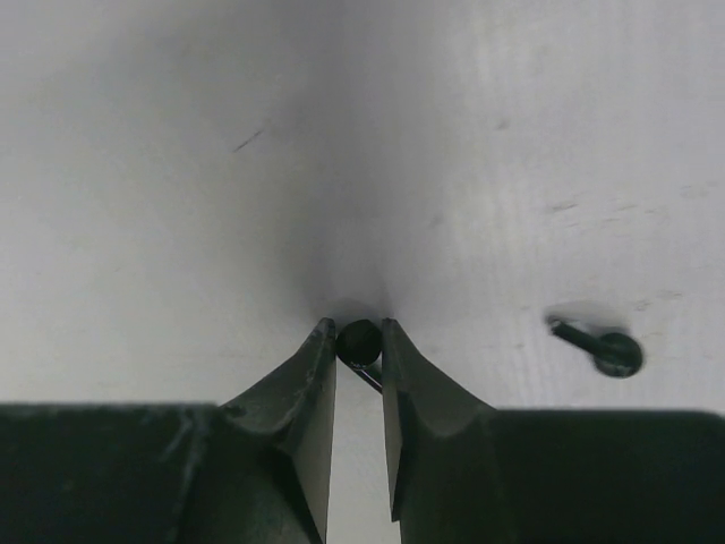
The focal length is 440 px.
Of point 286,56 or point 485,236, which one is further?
point 485,236

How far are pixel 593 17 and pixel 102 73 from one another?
12.3 cm

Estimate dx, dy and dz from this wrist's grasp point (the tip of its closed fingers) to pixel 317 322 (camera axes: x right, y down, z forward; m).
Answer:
(-0.015, -0.001, 0.003)

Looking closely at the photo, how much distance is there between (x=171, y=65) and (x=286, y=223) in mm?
51

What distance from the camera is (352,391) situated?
0.169 metres

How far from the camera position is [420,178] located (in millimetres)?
125

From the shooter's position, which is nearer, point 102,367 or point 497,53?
point 497,53

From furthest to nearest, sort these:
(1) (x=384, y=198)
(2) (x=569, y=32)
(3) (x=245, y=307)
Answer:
(3) (x=245, y=307) > (1) (x=384, y=198) > (2) (x=569, y=32)

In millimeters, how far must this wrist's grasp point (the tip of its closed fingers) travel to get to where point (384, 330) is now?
22

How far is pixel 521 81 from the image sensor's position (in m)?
0.111

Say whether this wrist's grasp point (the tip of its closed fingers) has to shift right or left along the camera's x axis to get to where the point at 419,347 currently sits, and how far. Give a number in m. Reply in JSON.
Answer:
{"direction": "right", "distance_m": 0.021}

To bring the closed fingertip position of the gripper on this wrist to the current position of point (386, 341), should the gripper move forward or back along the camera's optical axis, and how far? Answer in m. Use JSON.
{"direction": "back", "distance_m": 0.030}

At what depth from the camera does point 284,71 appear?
11.2 cm

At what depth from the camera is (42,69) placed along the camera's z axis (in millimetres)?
114

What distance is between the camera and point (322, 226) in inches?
5.26

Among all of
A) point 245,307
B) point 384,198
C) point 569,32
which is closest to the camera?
point 569,32

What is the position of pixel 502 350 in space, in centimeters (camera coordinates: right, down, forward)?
(4.9, 2.7, 15.5)

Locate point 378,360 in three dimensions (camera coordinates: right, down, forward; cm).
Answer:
(0.5, 3.1, 15.8)

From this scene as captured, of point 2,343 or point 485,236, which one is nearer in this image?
point 485,236

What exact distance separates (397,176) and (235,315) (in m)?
0.074

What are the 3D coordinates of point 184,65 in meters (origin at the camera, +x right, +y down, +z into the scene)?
(-0.046, -0.054, 0.112)

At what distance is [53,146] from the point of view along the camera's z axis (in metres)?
0.125

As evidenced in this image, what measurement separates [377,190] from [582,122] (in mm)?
57

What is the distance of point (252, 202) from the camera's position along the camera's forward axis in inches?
5.15

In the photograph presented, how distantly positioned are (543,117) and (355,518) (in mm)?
194

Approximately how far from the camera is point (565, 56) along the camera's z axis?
10.7cm
